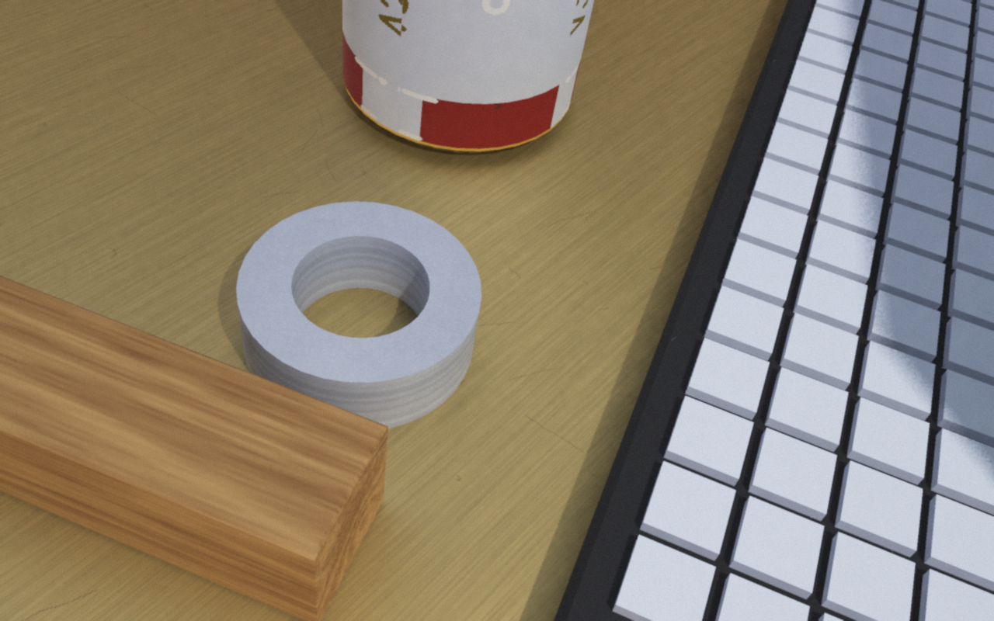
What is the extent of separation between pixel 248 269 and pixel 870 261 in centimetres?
16.0

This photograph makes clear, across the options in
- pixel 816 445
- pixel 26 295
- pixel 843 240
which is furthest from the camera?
pixel 843 240

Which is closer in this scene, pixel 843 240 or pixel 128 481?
pixel 128 481

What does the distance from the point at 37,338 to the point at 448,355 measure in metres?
0.08

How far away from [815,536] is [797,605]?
17 millimetres

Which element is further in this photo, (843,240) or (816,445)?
(843,240)

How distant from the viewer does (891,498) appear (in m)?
0.20

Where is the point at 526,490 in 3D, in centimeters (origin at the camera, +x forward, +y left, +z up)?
(20.9, -0.7, -4.0)

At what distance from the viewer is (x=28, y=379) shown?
6.95 inches

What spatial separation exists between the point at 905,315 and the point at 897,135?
0.08m

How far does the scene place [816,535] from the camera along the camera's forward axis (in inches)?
7.53

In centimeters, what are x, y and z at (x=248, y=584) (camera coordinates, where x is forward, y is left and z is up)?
(18.0, 4.8, -5.3)

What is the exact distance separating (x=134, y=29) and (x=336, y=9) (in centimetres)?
6.7

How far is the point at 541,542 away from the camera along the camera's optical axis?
20.1cm

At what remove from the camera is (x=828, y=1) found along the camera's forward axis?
336 mm

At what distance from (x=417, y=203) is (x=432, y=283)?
51 mm

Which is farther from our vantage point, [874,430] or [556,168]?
[556,168]

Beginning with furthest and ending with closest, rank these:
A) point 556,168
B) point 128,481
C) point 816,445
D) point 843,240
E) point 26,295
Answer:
point 556,168
point 843,240
point 816,445
point 26,295
point 128,481

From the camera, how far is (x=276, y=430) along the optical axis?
0.578 feet

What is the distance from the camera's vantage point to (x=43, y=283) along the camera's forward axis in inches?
9.06

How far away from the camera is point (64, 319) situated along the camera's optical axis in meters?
0.19

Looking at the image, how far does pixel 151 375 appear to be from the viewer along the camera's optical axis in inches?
7.11

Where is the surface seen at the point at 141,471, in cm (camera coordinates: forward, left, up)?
(16.7, 6.4, -2.9)
